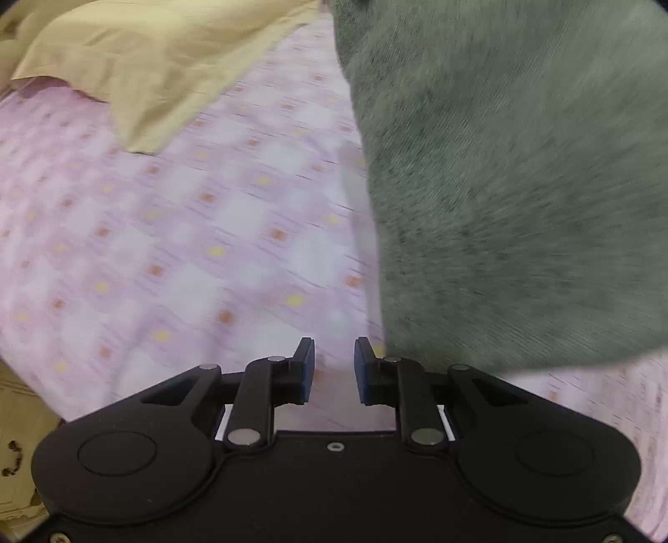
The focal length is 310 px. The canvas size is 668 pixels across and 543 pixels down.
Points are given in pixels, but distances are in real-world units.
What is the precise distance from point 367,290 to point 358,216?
2.70 inches

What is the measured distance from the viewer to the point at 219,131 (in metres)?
0.284

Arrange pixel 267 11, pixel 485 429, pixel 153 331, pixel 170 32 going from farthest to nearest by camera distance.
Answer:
pixel 267 11, pixel 170 32, pixel 153 331, pixel 485 429

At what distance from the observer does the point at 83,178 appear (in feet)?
0.772

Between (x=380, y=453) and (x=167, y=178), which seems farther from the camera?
(x=167, y=178)

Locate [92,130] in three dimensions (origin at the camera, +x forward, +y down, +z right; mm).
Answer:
(263, -176, -303)

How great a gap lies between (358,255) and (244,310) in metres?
0.100

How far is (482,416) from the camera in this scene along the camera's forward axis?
6.5cm

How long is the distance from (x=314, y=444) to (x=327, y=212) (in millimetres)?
218

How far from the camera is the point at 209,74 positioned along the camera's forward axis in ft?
1.039

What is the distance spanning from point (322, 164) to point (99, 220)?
0.220 m

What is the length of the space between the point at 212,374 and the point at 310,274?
5.94 inches

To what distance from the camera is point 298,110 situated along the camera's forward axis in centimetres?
31.5

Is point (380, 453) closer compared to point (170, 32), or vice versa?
point (380, 453)

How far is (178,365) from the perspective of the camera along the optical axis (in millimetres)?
190

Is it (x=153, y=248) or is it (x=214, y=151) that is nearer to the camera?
(x=153, y=248)

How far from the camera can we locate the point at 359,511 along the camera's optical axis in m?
0.044

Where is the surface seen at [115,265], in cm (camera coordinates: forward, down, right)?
(20.9, -0.7, -18.3)

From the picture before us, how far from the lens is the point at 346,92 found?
13.67 inches

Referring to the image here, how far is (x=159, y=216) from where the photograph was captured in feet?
0.767

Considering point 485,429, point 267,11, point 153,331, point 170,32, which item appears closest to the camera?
point 485,429

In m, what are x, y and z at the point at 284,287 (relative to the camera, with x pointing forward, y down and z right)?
(0.227, 0.010, -0.039)

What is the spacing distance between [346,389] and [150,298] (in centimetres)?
16.0
